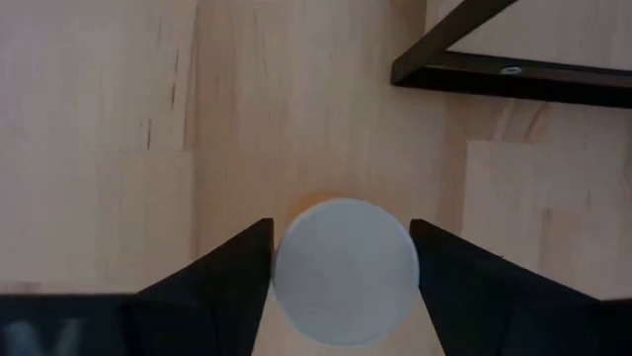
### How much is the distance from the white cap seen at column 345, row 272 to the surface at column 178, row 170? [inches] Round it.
4 inches.

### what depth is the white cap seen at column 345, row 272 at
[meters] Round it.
0.09 meters.

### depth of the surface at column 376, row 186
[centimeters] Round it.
16 centimeters.

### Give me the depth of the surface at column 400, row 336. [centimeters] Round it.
17 centimeters.

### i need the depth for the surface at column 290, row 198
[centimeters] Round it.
16 centimeters.

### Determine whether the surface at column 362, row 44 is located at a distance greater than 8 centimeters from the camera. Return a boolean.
True

